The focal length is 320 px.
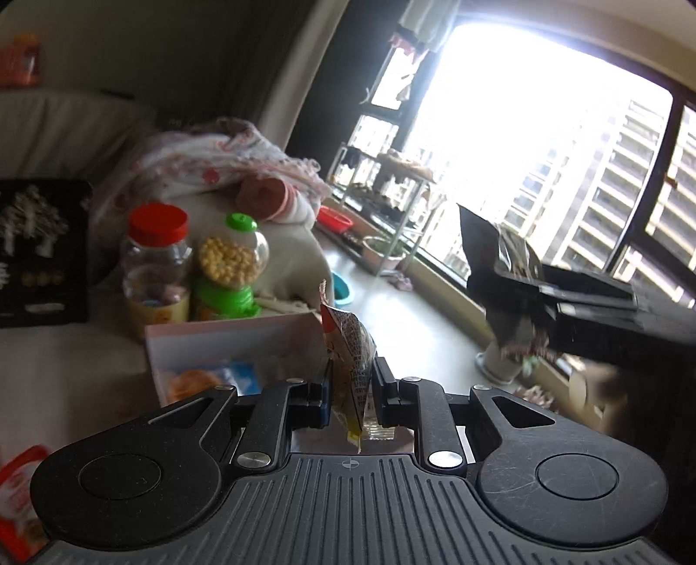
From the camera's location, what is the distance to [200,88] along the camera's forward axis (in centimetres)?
86.0

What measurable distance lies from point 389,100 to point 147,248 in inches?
114.52

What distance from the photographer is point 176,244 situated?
289 mm

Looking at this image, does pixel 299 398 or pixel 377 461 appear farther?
pixel 299 398

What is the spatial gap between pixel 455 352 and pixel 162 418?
6.399ft

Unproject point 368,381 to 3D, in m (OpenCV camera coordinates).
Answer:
(0.008, 0.040, 0.135)

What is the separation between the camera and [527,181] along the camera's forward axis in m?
2.218

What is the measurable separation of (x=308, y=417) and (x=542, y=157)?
2.740 m

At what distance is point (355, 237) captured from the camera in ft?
8.855

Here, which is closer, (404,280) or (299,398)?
(299,398)

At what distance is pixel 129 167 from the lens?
1.277 feet

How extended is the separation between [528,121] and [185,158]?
2.593 m

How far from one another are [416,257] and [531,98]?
1.652 meters

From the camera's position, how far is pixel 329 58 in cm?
85.2

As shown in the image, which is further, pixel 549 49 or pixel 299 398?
pixel 549 49

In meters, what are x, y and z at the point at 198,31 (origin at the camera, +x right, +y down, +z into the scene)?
(-0.495, -0.841, 0.731)

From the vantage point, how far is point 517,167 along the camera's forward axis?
222.5cm

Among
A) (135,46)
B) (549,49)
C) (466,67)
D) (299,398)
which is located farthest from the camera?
(466,67)

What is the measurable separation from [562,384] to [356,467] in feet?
6.922

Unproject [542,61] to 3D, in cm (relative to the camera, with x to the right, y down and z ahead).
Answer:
(153.6, -179.4, 176.4)

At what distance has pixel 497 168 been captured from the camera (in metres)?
2.300

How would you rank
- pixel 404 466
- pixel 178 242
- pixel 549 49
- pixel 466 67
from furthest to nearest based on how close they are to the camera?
1. pixel 466 67
2. pixel 549 49
3. pixel 178 242
4. pixel 404 466

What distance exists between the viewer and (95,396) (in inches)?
9.09
